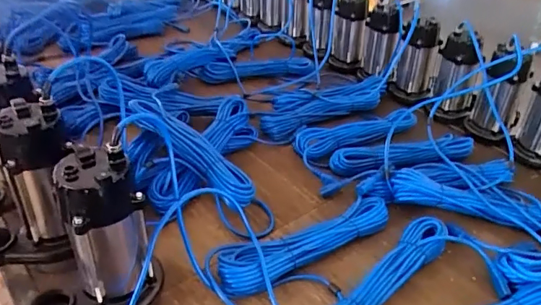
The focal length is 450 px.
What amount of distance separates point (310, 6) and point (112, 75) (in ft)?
2.21

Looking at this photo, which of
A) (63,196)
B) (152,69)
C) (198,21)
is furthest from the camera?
(198,21)

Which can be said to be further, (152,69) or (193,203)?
(152,69)

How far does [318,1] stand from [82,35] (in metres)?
0.75

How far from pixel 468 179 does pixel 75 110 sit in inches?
35.72

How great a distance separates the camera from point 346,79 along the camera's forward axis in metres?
1.47

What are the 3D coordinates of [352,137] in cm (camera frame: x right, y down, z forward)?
(19.6, -3.5, 105.8)

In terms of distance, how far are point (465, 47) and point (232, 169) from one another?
2.290 feet

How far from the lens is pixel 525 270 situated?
2.438 feet

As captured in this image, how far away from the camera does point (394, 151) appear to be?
1.00 m

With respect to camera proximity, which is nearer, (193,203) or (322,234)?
(322,234)

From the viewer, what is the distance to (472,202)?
2.907 feet

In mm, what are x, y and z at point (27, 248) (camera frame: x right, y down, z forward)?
(-371, 148, 714)

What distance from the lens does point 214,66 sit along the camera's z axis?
1340mm

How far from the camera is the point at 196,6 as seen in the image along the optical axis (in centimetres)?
187.6

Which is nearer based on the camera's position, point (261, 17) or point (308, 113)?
point (308, 113)

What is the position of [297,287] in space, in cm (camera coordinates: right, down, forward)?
(4.6, 22.4, 74.7)

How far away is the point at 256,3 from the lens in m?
1.74

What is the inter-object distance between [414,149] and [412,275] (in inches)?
13.68

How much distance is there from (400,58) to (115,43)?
88.6 centimetres

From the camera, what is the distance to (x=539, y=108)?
100.7cm

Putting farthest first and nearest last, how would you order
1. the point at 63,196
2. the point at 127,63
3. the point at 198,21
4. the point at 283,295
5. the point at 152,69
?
the point at 198,21 > the point at 127,63 > the point at 152,69 > the point at 283,295 > the point at 63,196

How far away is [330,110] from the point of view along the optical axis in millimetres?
1189
